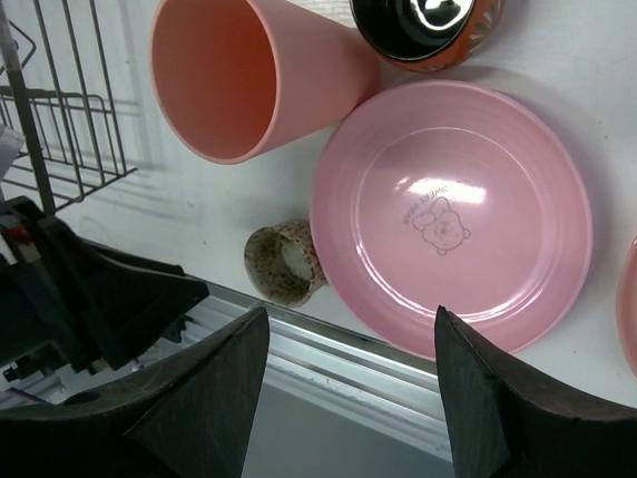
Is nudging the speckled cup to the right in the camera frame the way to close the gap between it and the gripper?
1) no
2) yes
2
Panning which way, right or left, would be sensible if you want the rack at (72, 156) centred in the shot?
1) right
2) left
2
